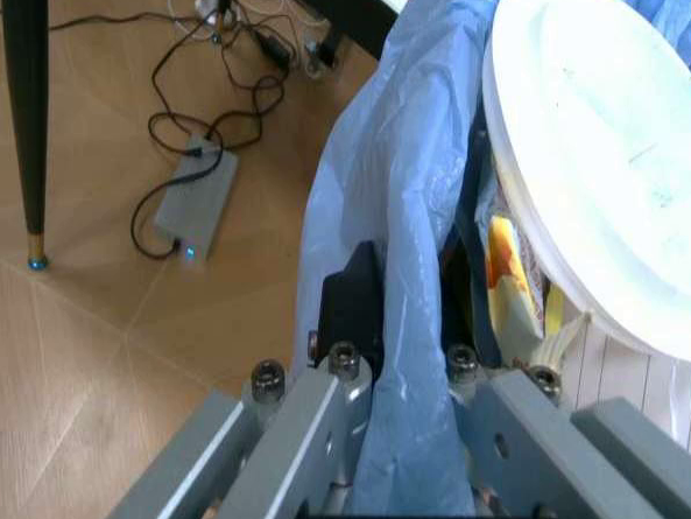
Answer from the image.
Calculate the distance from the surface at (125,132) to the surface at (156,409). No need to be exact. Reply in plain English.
~565 millimeters
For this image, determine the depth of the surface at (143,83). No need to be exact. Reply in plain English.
Depth: 1090 millimeters.
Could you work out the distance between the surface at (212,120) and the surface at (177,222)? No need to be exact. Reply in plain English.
312 millimeters or so.
